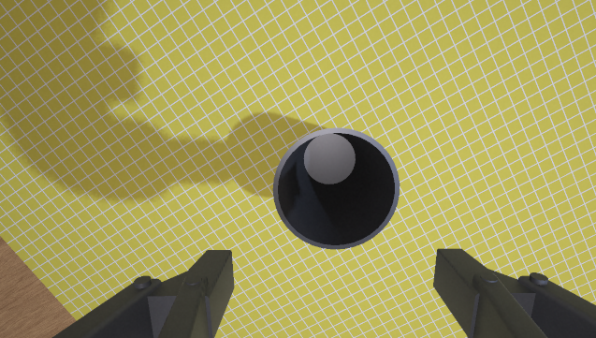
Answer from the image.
Less than 130 millimetres between the lens and the cup at (x=336, y=188)? Answer yes or no. Answer: No.
Can you tell how far pixel (x=9, y=89) is from the camera? Answer: 307 millimetres.
Depth estimate for pixel (x=341, y=155), please. Answer: 296 millimetres.
